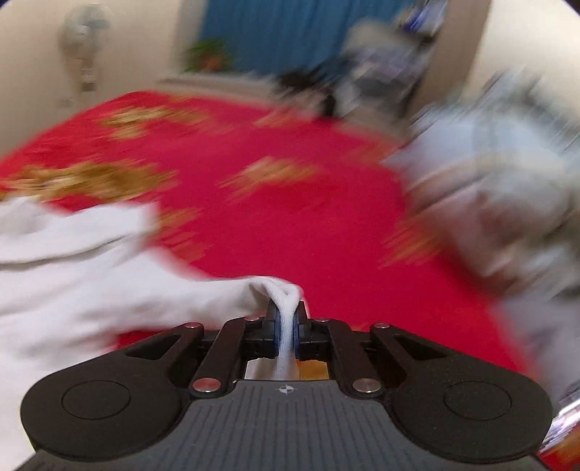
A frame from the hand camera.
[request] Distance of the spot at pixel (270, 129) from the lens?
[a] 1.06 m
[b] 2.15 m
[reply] [a] 1.06 m
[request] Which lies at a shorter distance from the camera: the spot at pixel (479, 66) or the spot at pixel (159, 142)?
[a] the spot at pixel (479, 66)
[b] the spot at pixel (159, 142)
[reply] [b] the spot at pixel (159, 142)
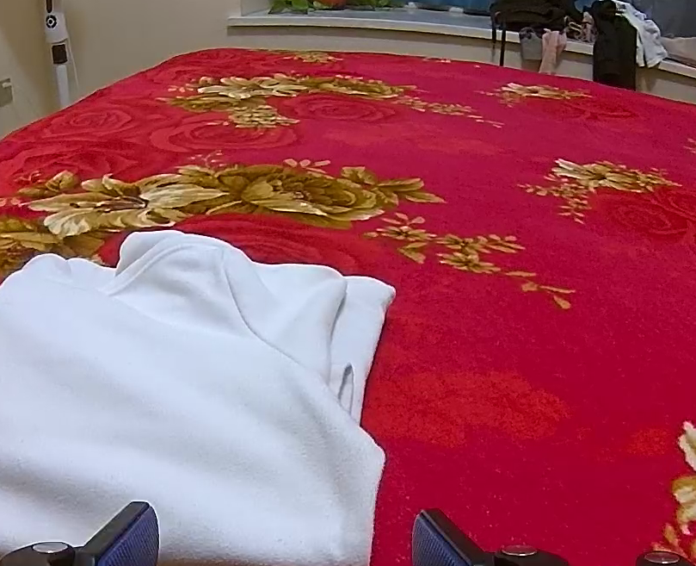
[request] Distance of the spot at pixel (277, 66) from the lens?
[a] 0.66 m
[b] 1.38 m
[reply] [b] 1.38 m
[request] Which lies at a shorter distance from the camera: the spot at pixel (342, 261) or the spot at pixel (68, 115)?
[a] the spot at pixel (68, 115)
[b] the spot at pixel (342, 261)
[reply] [b] the spot at pixel (342, 261)
